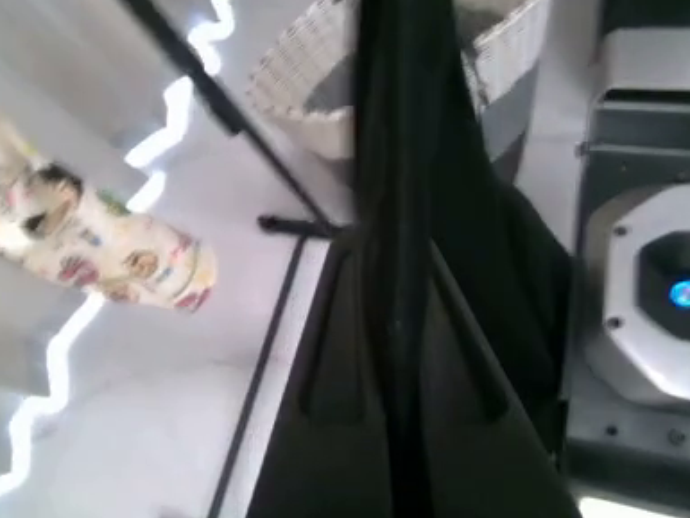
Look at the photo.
Q: Is the separation between pixel <178, 176> and the camera under 1 metre?
A: No.
Q: What's the distance from my viewpoint to pixel <131, 280>? Tell me briefly.
A: Around 0.725 metres.
Q: I want to know how far pixel <158, 427> is from the camera. Tell me briefly.
A: 1.224 metres or so.
Q: camera to pixel <595, 312> distance pls
Tell me briefly.
A: 0.345 metres, roughly.
Q: So how far away from us is pixel <255, 287> in this picture? Answer in a sentence.
A: I'd estimate 1.320 metres.
Q: Tell me the distance between the camera and pixel <45, 257>. Tell me briefly.
A: Close to 0.648 metres.
Q: Pixel <653, 267> closer than 0.2 metres to the lens?
A: No.
Q: How far are pixel <255, 287> and pixel <158, 427> from each other? Tell me briefly.
A: approx 0.362 metres
